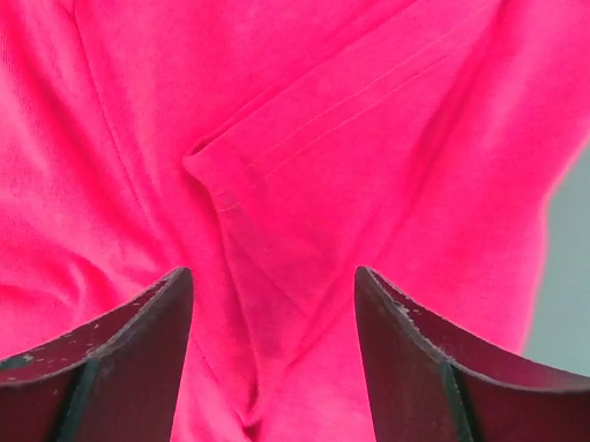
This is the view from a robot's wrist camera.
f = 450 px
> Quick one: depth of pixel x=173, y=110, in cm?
approximately 15.9 centimetres
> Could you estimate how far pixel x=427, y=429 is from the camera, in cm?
approximately 7.8 centimetres
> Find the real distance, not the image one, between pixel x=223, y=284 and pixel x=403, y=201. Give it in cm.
approximately 7.4 centimetres
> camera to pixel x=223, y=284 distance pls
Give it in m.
approximately 0.169 metres
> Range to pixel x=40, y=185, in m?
approximately 0.162 metres
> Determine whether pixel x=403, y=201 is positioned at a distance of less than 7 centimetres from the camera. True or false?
false
